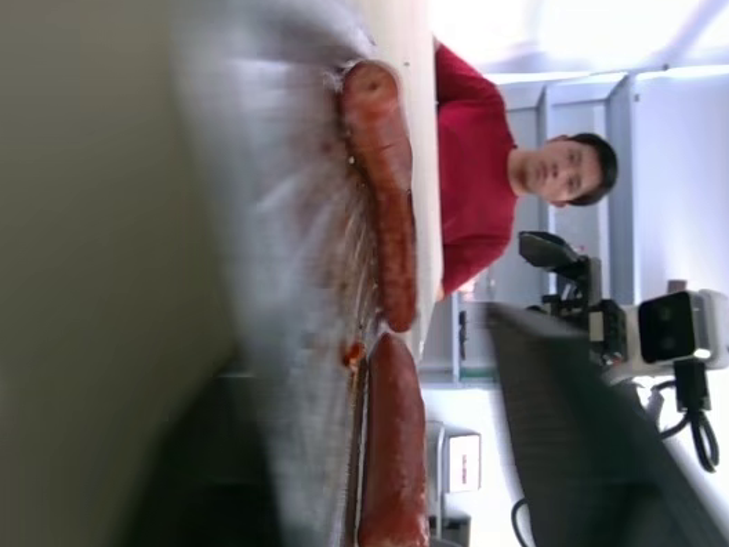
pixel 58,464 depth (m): 0.06
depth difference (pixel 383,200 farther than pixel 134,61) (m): 0.10
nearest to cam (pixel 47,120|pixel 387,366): pixel 47,120
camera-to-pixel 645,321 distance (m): 0.40
